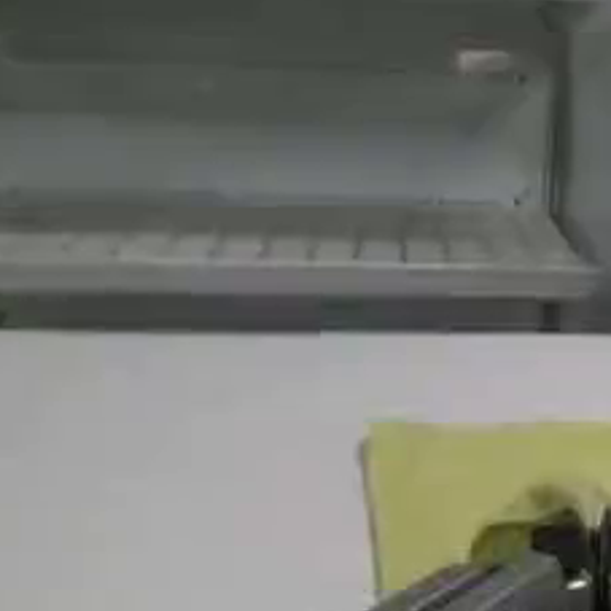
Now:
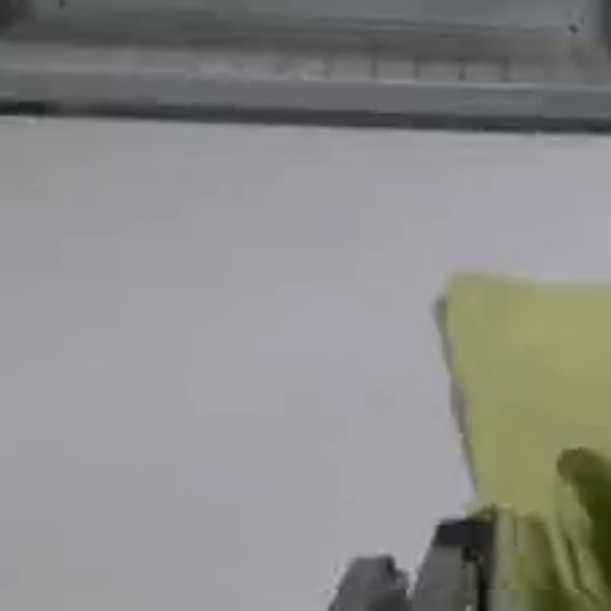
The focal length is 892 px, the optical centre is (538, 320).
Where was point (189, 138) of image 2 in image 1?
[97, 348]
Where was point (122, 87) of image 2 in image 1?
[45, 274]
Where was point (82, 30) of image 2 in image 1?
[10, 212]
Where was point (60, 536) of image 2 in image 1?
out of view
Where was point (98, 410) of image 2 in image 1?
out of view
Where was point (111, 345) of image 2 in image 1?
out of view
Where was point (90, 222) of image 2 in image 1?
out of view
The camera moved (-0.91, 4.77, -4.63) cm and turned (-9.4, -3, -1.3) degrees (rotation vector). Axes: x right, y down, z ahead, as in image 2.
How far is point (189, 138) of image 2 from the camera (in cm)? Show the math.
In image 1: (97, 348)
Lens distortion: small
With the camera's turn undone = (97, 348) rotated by (9.4, 3, 1.3) degrees = (151, 193)
Disparity in y = 193 - 138 = 55 px
Pixels from centre = 193 - 320 = -127 px
Depth = (focal length * move down - pixels from centre * move ahead) / disparity = (892 * 4.77 - (-127) * (-4.63)) / 55 = (4254.84 - 588.01) / 55 = 3666.83 / 55 = 66.7 cm
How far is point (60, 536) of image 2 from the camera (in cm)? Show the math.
In image 1: out of view, so can't triangulate
Estimated depth ~ 27.8 cm
